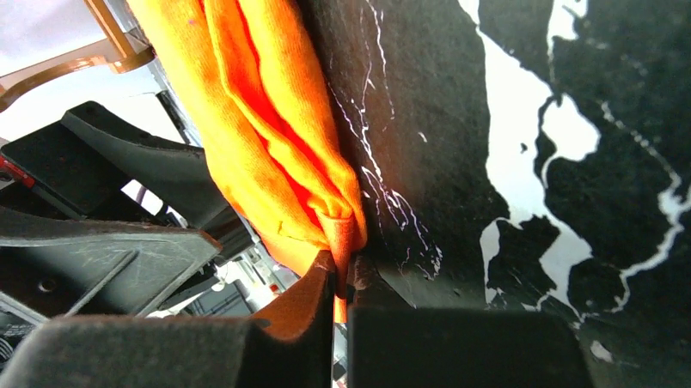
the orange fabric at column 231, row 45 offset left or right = 2.2 cm left
